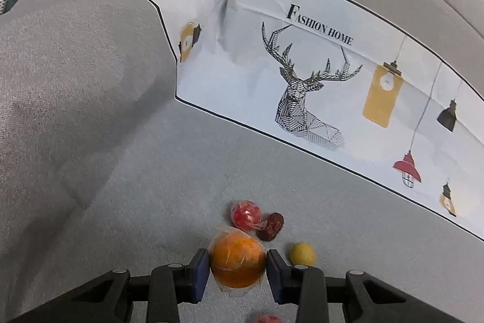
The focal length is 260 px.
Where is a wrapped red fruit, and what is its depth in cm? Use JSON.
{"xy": [245, 215], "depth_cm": 24.9}
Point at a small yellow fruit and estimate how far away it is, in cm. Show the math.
Pixel: (302, 254)
Endpoints: (289, 254), (316, 254)
Size in pixels = 316 - 289 = 27 px
Physical size ~ 2.8 cm
Distance = focal length * physical size / size in pixels = 260 * 2.8 / 27 = 27.0 cm
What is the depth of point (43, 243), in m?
0.17
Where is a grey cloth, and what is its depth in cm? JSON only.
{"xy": [109, 177], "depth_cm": 24.6}
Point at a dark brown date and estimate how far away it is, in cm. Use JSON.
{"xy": [272, 226], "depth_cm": 26.0}
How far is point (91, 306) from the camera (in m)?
0.06
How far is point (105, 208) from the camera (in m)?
0.23
